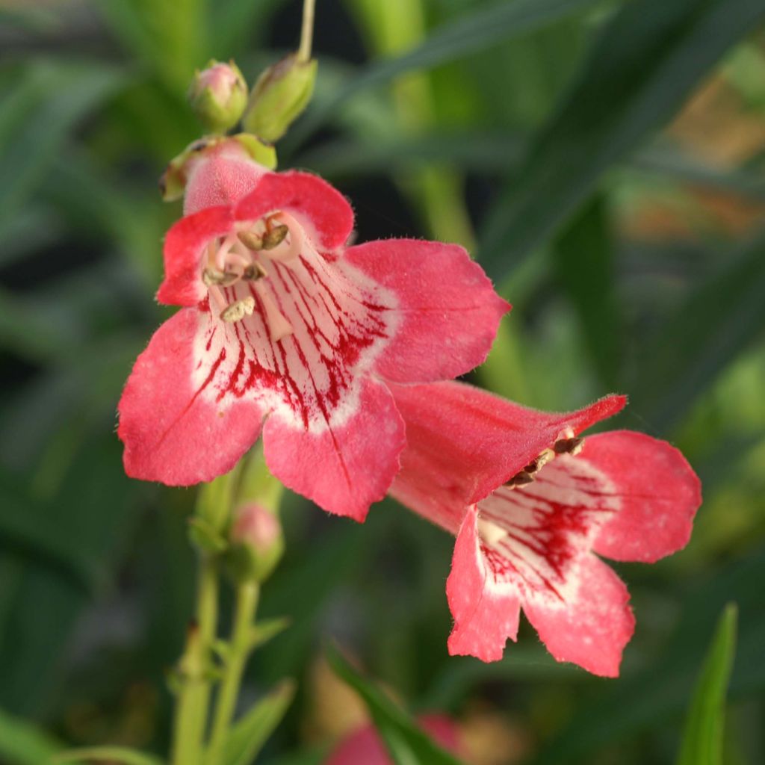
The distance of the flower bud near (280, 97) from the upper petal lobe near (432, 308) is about 3 centimetres.
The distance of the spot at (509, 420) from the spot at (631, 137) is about 5 centimetres.
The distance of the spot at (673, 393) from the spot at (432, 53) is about 5 centimetres.
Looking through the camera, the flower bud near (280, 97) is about 14 centimetres away.
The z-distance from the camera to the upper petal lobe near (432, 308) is 13 centimetres.
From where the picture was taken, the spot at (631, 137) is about 17 centimetres away.
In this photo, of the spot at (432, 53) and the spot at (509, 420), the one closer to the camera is the spot at (509, 420).
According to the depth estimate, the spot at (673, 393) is 19 centimetres from the camera.
